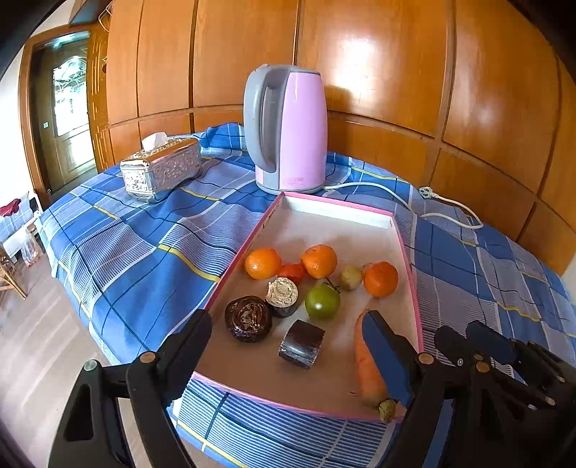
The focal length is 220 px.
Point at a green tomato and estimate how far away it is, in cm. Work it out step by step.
Position in the image: (322, 301)
Endpoints: (310, 317), (333, 286)
Size in the image = sqrt((333 - 310)^2 + (317 - 286)^2) = 39 px
True size ≈ 3.5 cm
Depth = focal length * true size / size in the image = 220 * 3.5 / 39 = 19.7 cm
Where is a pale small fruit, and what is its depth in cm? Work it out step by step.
Position in the image: (351, 277)
Endpoints: (347, 289), (354, 266)
Size in the image = sqrt((354 - 347)^2 + (289 - 266)^2) = 24 px
True size ≈ 2.6 cm
Depth = focal length * true size / size in the image = 220 * 2.6 / 24 = 23.8 cm
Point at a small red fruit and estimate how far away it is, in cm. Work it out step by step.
Position in the image: (292, 273)
Endpoints: (280, 266), (305, 276)
Size in the image = sqrt((305 - 280)^2 + (276 - 266)^2) = 27 px
True size ≈ 2.7 cm
Depth = focal length * true size / size in the image = 220 * 2.7 / 27 = 22.0 cm
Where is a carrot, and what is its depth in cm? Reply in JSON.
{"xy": [365, 364], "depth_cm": 14.1}
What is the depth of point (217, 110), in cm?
59.3
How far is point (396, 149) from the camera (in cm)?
46.4
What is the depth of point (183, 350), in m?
0.076
